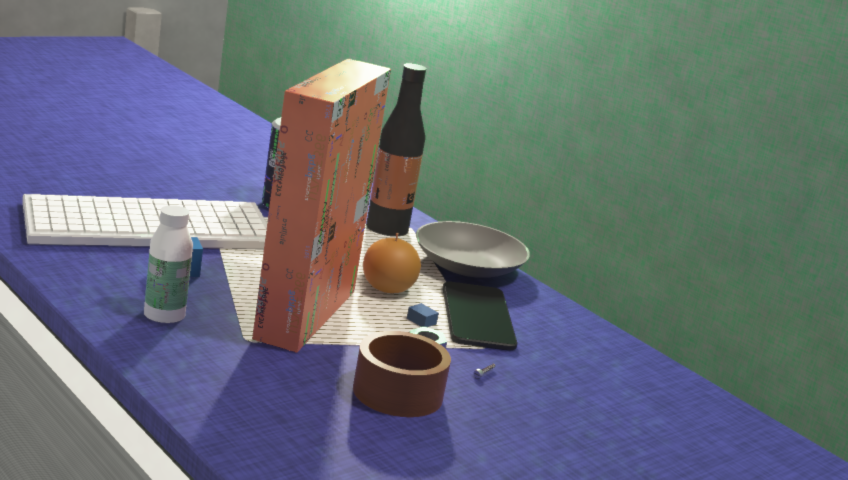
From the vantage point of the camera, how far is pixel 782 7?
1.522 m

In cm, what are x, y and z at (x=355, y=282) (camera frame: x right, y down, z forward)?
(-8.2, 5.1, 142.9)

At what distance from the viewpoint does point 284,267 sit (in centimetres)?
123.9

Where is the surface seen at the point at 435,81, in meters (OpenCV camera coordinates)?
(0.020, -0.273, 2.048)

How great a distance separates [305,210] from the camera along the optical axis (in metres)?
1.212

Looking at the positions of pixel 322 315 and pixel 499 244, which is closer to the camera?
pixel 322 315

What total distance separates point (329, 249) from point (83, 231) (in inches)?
13.43

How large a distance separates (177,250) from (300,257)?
134mm

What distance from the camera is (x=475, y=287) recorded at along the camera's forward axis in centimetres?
149.2

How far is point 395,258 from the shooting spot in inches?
55.71

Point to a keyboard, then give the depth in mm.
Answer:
[138,221], 1480 mm

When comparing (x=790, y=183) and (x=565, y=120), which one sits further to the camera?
(x=565, y=120)

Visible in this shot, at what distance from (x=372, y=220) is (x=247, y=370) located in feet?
1.497

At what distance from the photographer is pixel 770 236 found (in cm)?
157.3

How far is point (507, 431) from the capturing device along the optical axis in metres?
1.192

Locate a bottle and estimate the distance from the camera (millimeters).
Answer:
[399,159], 1586 millimeters

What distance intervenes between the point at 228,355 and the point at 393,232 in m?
0.439

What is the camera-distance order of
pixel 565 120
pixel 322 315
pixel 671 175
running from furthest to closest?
pixel 565 120, pixel 671 175, pixel 322 315

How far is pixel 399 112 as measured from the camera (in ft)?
5.176
